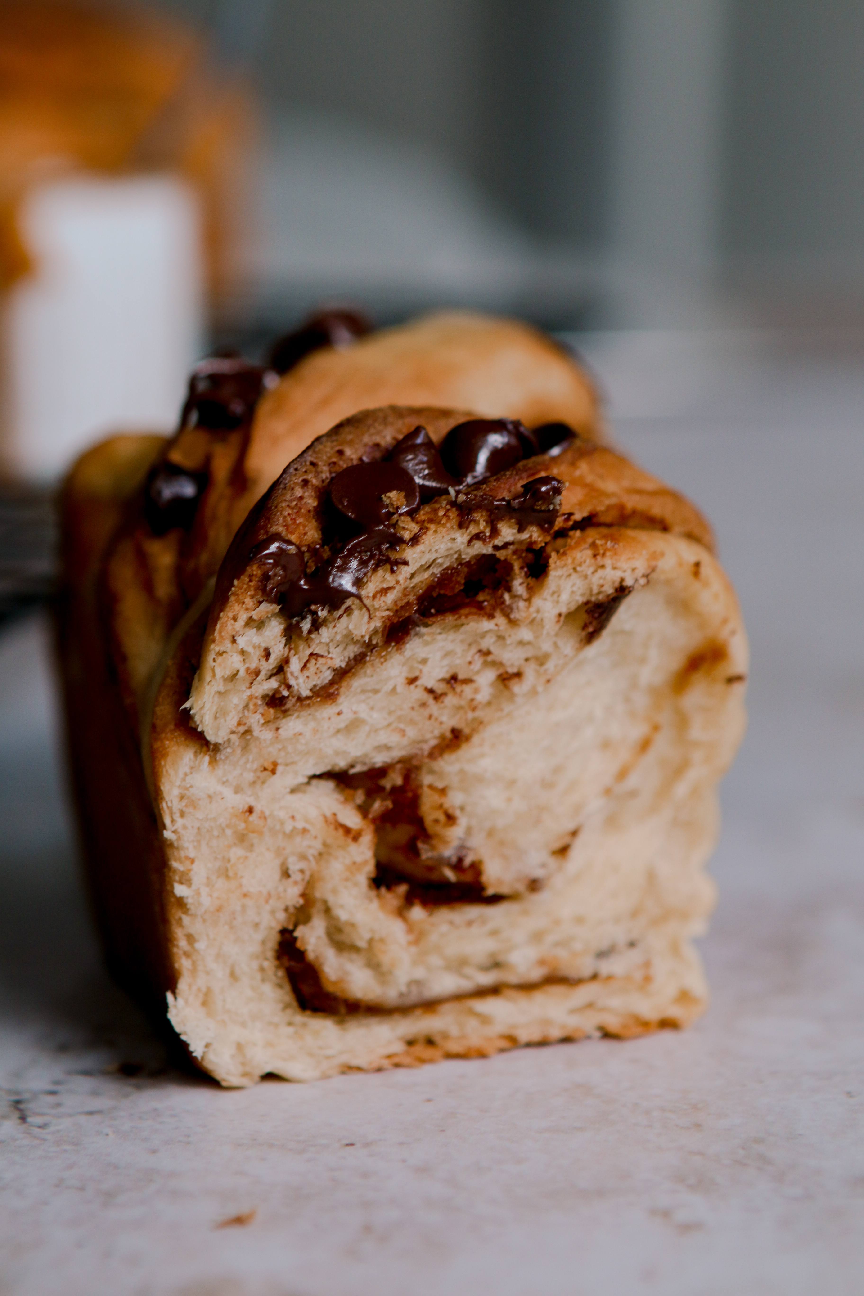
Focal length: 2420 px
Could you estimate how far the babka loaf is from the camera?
~39.5 centimetres

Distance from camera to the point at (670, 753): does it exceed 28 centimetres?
yes

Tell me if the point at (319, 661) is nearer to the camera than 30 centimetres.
no

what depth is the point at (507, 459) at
~39.4 centimetres

